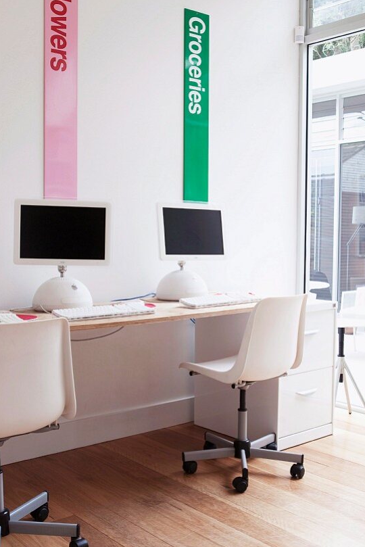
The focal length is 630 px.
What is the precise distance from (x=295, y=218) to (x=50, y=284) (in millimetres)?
2188

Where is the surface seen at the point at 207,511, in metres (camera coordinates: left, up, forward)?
(-0.11, -1.02, 2.67)

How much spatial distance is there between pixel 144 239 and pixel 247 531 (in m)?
1.78

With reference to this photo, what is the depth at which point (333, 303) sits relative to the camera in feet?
11.9

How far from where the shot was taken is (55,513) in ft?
8.56

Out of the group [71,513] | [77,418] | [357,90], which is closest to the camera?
[71,513]

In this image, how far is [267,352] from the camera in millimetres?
2906

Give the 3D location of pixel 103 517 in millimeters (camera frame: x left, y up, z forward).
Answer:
(326, -1010, 2591)

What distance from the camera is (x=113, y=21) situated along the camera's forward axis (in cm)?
347

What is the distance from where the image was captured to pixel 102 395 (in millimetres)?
3545

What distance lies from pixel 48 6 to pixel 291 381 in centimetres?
232

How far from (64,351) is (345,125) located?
9.47 feet

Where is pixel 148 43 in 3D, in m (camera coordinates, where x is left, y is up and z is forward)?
(0.20, 1.32, 3.63)

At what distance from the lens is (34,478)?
9.79 feet

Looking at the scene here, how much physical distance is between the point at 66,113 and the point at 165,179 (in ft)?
2.41

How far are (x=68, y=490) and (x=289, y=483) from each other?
40.7 inches

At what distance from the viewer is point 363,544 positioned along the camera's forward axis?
2.37 m

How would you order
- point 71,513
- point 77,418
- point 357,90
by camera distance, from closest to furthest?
point 71,513 → point 77,418 → point 357,90

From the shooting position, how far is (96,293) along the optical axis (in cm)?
347

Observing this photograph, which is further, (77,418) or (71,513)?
(77,418)

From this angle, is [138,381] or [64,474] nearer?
[64,474]

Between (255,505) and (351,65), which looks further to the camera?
(351,65)

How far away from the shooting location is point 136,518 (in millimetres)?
2594
